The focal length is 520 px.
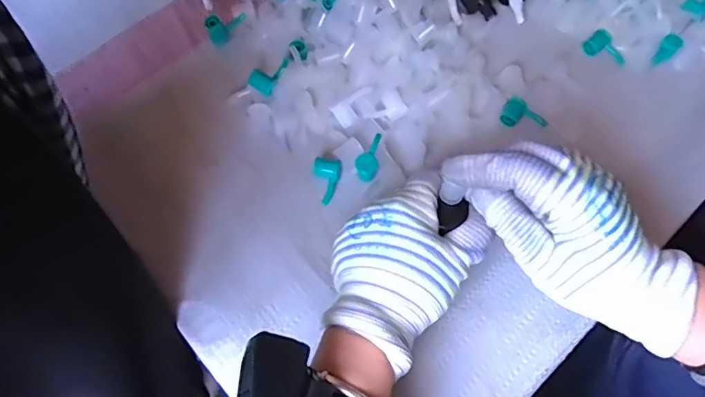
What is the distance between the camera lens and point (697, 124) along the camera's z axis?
442 millimetres

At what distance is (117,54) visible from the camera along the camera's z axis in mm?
465

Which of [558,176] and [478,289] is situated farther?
[478,289]

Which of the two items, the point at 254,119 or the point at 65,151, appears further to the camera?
the point at 254,119

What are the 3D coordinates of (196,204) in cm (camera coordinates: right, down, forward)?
(-11.9, 0.4, 39.7)

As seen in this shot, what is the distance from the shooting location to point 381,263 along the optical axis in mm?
320

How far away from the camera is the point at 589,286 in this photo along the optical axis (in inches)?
11.80

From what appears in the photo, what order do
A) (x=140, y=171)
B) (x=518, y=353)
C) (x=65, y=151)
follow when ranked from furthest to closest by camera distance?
(x=140, y=171) → (x=518, y=353) → (x=65, y=151)

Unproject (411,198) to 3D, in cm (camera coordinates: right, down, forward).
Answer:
(3.8, 0.0, 33.0)

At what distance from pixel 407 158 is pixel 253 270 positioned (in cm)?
14.9

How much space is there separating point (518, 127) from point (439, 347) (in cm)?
19.3

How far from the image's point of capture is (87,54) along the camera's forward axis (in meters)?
0.471

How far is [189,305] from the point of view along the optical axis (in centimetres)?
36.7

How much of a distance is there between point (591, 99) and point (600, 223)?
0.685ft

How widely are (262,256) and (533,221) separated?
19.3 cm

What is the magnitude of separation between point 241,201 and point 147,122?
10.5 centimetres

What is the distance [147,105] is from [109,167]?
2.67 inches

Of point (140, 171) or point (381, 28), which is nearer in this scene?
point (140, 171)

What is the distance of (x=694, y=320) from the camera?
0.278 m

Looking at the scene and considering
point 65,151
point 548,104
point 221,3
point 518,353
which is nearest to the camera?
point 65,151

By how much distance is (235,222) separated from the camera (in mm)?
395

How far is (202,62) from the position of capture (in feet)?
1.504

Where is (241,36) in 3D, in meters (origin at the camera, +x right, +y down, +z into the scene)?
(-0.100, -0.146, 0.467)
